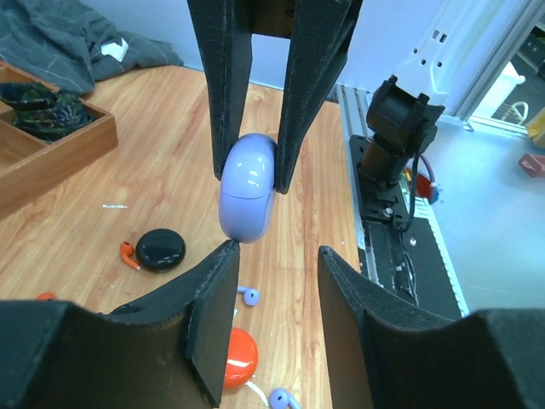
### Distance from camera to the orange earbud seen at (x=128, y=254): does it exceed 10 cm?
yes

### What distance is the black case seen at (x=162, y=249) from the camera at? Reply in plain English.
Roughly 33.4 cm from the viewpoint.

### The orange case seen at (x=238, y=359) — depth? Reply in plain English.
I'd say 27.5 cm.

### Could you tell me how far apart the lilac case seen at (x=249, y=187) and the orange earbud seen at (x=128, y=254) really are? Reply in plain English.
That's roughly 25.6 cm.

### distance from camera to the lilac case seen at (x=249, y=187)? Reply in plain English.
The lilac case seen at (x=249, y=187) sits about 12.7 cm away.

